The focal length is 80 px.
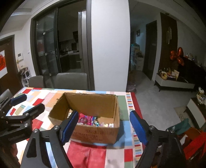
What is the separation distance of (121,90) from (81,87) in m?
0.978

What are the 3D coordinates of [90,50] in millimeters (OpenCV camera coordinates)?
(-223, -615, 1138)

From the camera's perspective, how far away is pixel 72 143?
26.1 centimetres

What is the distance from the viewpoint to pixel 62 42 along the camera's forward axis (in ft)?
9.603

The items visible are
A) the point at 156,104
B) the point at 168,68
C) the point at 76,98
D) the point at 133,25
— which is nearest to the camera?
the point at 76,98

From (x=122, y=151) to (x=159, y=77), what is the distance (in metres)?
2.136

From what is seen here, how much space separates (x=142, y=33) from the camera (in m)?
2.594

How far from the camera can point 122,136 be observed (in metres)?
0.296

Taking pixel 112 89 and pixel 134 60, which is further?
pixel 134 60

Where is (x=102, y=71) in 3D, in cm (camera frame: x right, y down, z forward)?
(-2.7, -29.0, 131.7)

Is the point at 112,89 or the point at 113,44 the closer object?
the point at 113,44

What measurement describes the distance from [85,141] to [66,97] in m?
0.210

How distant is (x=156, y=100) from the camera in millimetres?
1528

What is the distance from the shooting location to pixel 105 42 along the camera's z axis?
104.7cm

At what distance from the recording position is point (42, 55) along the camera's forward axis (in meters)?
1.296

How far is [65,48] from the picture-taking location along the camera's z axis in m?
3.190

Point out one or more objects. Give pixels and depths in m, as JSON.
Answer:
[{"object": "open cardboard box", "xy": [95, 133], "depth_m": 0.207}]

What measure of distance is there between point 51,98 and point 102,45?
99.9 cm
